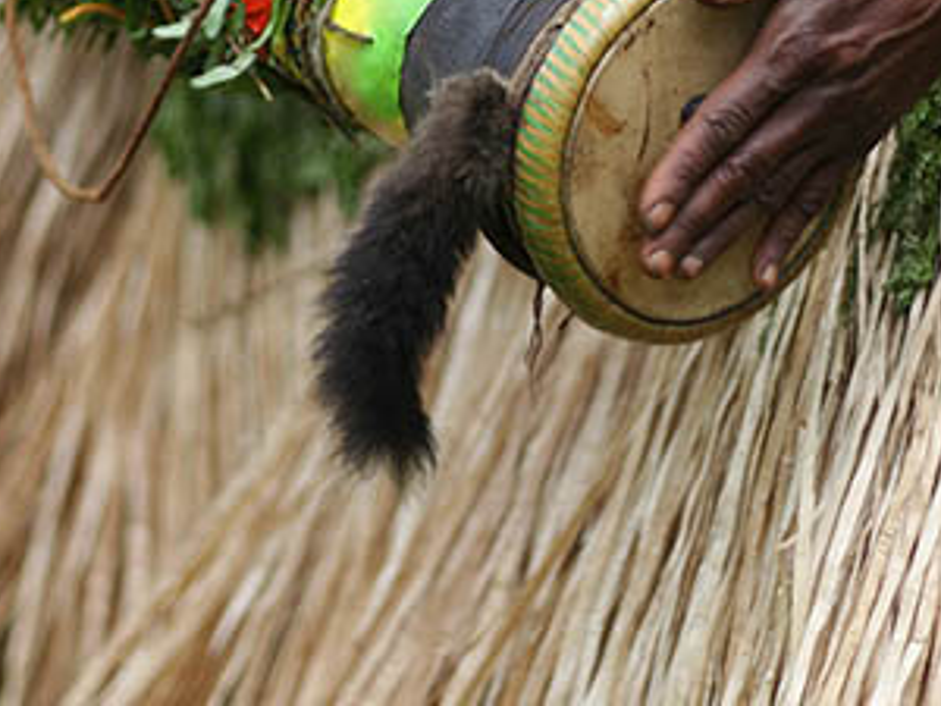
Operator: So how far is the fur tassel located at (409, 274) from the surface at (782, 384)?
Robot: 0.38 m.
Operator: I'd like to know the distance between the surface at (644, 145) and the surface at (459, 29).
Robot: 0.11 m.
Operator: The fur tassel located at (409, 274) is less than 2.2 m from camera, true? Answer yes or no.
Robot: Yes.
Operator: the depth at the surface at (459, 29)?
Robot: 1.48 m.
